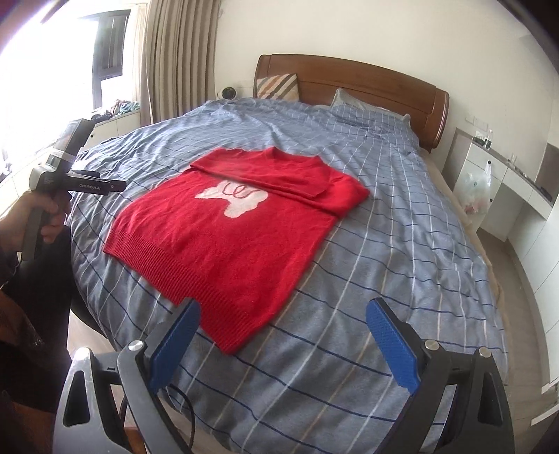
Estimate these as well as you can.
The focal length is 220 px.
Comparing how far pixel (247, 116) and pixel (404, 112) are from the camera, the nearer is pixel (247, 116).
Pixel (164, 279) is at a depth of 0.24 m.
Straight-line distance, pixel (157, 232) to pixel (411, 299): 0.38 m.
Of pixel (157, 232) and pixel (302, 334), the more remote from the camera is pixel (157, 232).
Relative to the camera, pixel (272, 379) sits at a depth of 0.18 m.
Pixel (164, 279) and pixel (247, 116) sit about 1.15 m from each other.
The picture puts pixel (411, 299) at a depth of 0.25 m.
